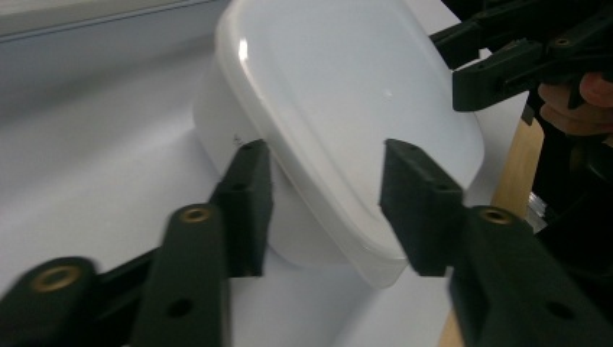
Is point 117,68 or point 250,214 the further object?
point 117,68

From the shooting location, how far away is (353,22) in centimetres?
14.3

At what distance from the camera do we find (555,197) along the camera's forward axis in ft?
1.317

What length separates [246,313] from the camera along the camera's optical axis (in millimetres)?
135

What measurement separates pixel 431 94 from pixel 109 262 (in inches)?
6.65

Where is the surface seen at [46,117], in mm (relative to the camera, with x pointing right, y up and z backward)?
(-113, 24, -135)

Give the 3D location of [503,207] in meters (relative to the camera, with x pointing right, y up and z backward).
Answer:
(0.166, -0.028, -0.263)

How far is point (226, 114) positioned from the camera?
0.120m

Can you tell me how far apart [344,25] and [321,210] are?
0.086 m

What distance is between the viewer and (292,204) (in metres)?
0.117

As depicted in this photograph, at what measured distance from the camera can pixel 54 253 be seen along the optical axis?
115 mm

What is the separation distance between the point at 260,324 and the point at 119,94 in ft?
0.424

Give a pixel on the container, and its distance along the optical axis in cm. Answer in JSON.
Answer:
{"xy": [347, 109], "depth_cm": 12.5}

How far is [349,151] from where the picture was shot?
0.116 metres

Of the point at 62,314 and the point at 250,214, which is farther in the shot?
the point at 250,214

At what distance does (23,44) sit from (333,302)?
0.190m

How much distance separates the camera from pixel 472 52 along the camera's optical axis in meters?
0.193

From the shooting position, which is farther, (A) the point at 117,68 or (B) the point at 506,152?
(B) the point at 506,152
